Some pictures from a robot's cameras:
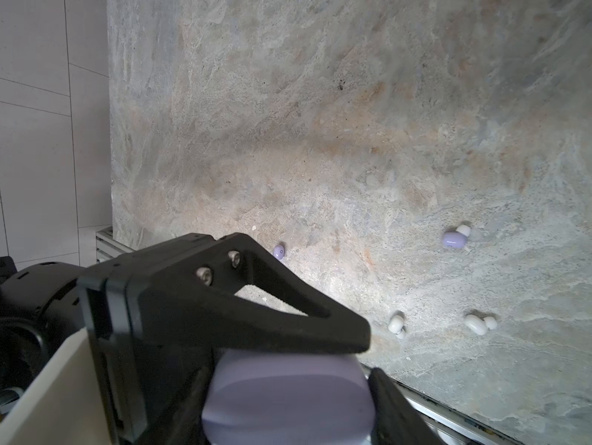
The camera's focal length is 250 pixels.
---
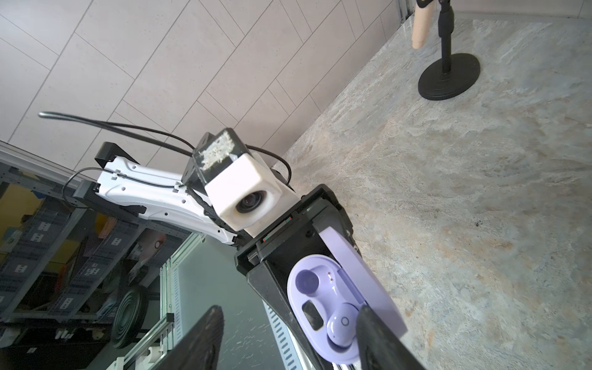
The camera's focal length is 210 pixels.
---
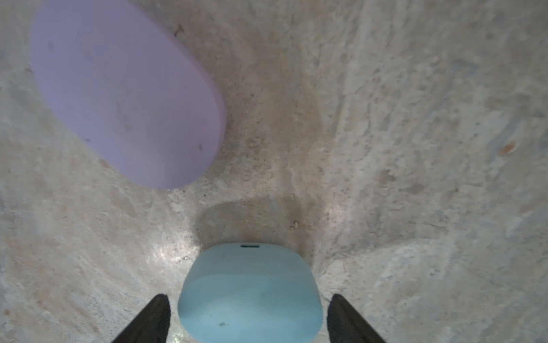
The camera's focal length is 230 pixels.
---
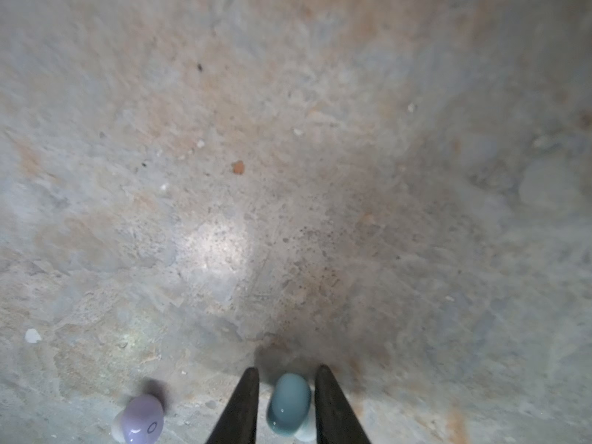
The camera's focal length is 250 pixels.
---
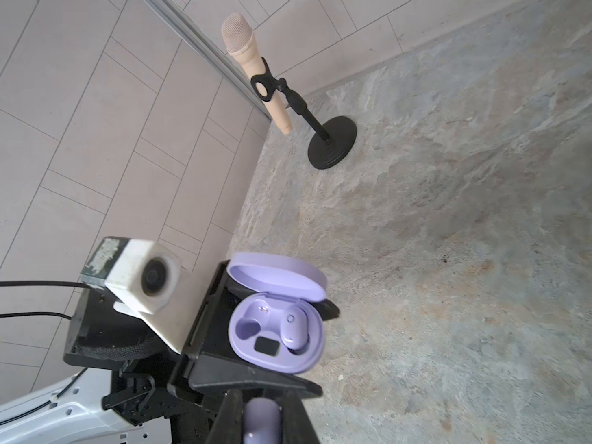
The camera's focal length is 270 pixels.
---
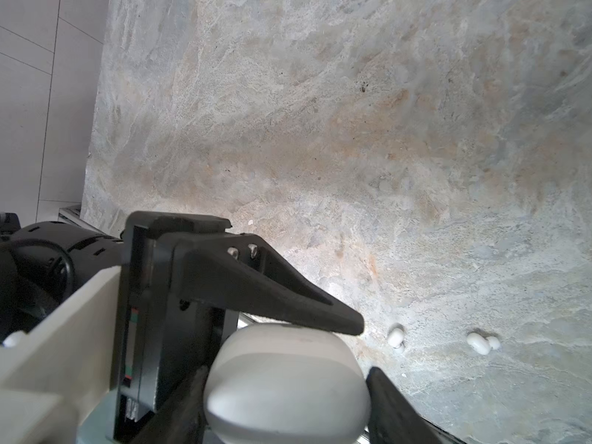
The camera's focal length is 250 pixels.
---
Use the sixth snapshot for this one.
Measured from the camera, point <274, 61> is 35.7 centimeters away.
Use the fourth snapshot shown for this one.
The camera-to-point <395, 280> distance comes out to 7.9 centimeters.
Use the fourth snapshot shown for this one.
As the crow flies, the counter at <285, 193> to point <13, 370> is 15.5 centimeters.
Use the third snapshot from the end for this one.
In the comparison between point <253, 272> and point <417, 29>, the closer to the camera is point <417, 29>.
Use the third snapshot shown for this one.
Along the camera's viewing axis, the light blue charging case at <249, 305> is 8.4 centimeters out.
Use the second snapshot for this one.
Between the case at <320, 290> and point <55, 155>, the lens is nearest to the case at <320, 290>.
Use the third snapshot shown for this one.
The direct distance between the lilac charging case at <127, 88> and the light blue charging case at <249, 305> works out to 8.0 centimeters.
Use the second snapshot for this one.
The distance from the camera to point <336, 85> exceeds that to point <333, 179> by 17.0 centimeters.
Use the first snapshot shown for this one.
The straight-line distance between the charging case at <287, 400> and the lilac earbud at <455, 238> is 25.7 centimeters.
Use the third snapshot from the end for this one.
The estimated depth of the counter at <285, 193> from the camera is 7.4 centimeters.
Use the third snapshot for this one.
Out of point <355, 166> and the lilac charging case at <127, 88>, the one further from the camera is point <355, 166>.
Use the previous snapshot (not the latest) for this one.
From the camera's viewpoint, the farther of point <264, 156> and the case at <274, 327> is point <264, 156>.
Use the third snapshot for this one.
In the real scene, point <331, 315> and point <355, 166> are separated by 5.5 centimeters, point to point.
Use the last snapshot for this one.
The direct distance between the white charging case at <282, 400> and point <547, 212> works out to 30.8 centimeters.
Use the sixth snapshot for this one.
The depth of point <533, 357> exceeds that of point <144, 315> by 15.7 centimeters.
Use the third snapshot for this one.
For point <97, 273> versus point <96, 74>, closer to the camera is point <96, 74>.
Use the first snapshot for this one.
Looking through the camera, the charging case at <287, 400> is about 7.6 centimeters away.
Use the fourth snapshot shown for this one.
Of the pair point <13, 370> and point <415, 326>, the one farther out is point <13, 370>.
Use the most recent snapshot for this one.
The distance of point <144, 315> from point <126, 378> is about 3.2 centimeters.
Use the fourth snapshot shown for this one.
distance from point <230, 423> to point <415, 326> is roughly 6.3 centimeters
